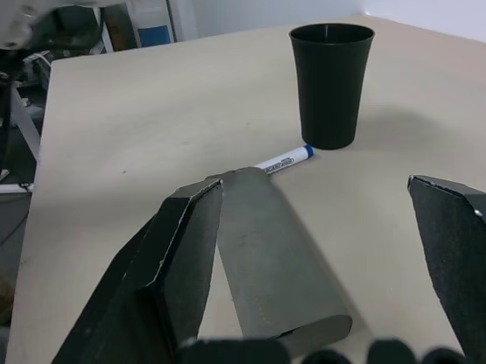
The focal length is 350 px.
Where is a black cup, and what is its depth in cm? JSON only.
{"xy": [331, 84], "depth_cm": 30.7}
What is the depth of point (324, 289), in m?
0.191
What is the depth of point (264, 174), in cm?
28.0
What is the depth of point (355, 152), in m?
0.347
